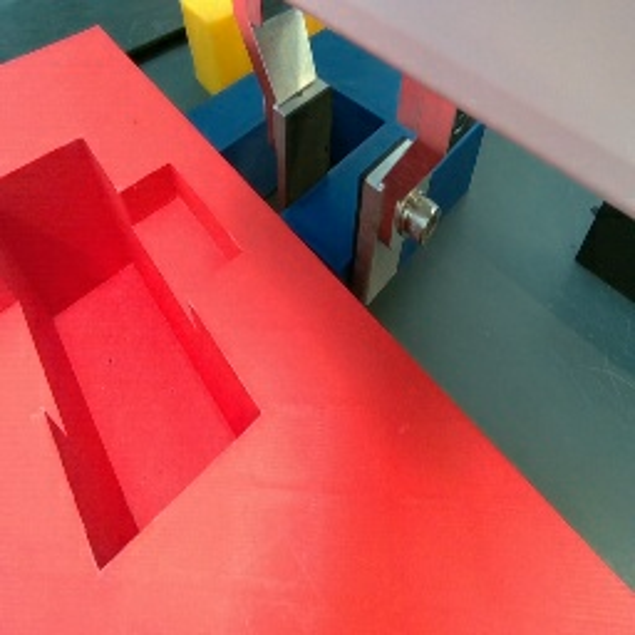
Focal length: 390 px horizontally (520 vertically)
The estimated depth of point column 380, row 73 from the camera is 0.22 metres.
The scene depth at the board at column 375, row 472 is 0.07 metres.
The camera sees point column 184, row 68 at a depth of 0.27 metres.
